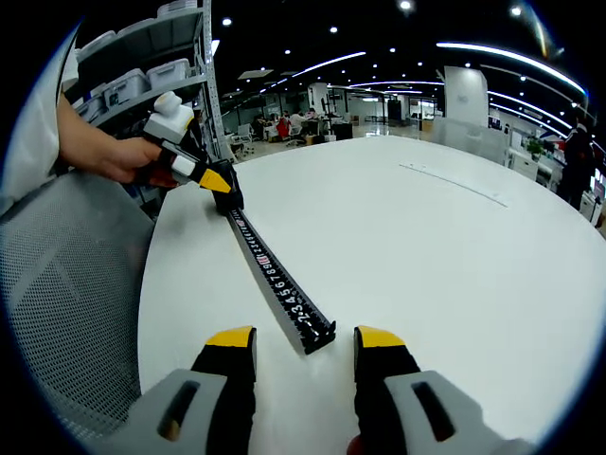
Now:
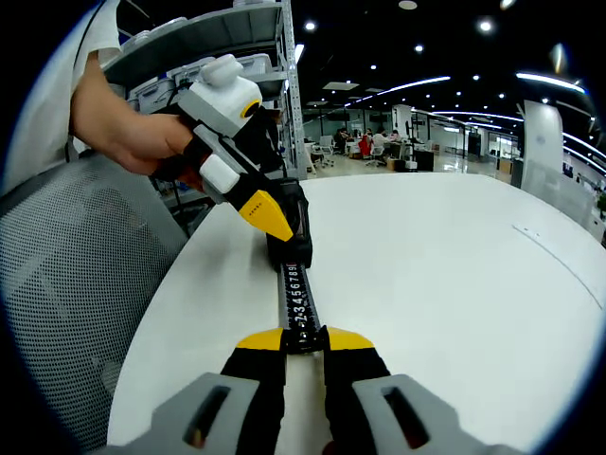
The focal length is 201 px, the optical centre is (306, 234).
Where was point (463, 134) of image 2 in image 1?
[382, 102]
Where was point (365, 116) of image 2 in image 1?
[281, 98]
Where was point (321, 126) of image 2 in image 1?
[238, 116]
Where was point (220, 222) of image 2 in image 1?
[175, 206]
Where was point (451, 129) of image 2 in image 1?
[369, 99]
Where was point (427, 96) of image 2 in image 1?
[342, 71]
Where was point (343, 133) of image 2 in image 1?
[260, 119]
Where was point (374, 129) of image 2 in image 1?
[291, 110]
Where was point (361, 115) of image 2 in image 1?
[277, 98]
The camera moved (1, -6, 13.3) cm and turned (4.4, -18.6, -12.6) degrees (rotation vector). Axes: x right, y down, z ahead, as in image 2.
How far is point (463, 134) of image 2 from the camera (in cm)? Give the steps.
Match in image 1: (382, 102)
Lens distortion: too large to triangulate
Estimated depth: about 422.9 cm
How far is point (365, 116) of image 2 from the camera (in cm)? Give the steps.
Match in image 1: (281, 98)
Lens distortion: too large to triangulate
Estimated depth: about 535.1 cm
